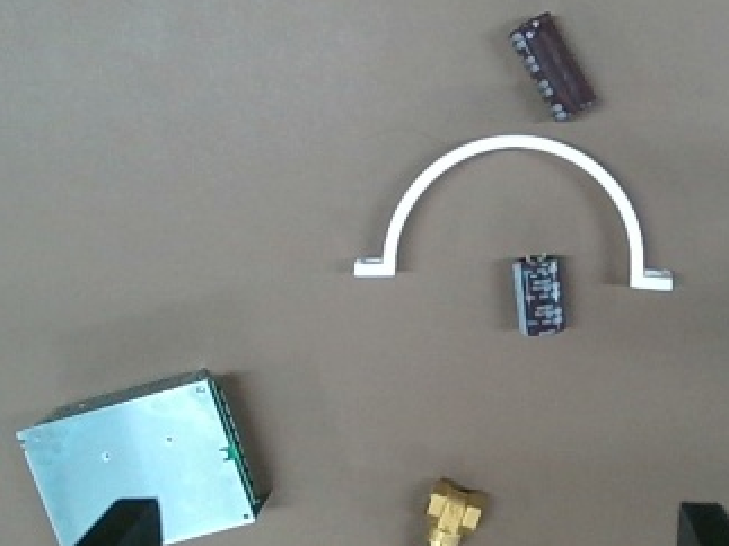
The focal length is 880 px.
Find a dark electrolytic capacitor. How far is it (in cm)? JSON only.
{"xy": [540, 46], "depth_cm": 52.4}
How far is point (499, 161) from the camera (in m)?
0.56
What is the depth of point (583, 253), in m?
0.56
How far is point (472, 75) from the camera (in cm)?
55.1
